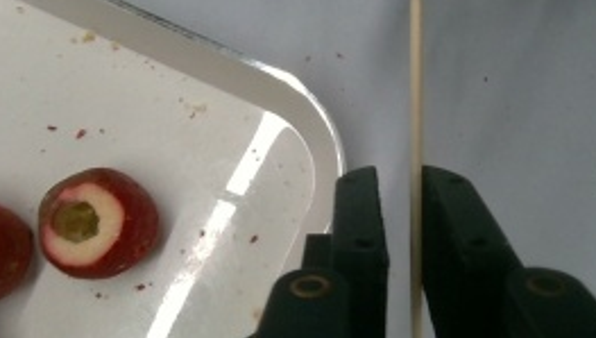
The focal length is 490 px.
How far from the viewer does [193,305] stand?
14.2 cm

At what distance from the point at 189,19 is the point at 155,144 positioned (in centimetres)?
4.0

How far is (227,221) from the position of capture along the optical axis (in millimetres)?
144

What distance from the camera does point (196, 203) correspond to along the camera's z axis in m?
0.146

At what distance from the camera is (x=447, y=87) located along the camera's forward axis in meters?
0.146

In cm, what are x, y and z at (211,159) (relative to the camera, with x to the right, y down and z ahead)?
(-2.5, -0.3, 14.7)

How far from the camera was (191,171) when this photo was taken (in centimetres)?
14.7

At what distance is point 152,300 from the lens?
143 millimetres

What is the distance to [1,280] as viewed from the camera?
0.440 ft

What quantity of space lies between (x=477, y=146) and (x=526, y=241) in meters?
0.032

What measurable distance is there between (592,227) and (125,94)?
0.144 meters

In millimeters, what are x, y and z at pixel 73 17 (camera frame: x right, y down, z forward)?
(-66, -45, 152)

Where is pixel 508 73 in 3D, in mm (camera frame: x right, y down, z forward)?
(64, -29, 145)

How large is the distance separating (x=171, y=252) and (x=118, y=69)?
0.057 metres

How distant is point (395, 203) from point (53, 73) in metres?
0.108

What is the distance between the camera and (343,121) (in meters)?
0.148

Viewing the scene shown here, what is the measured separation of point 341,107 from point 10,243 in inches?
3.81

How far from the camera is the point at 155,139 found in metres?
0.149
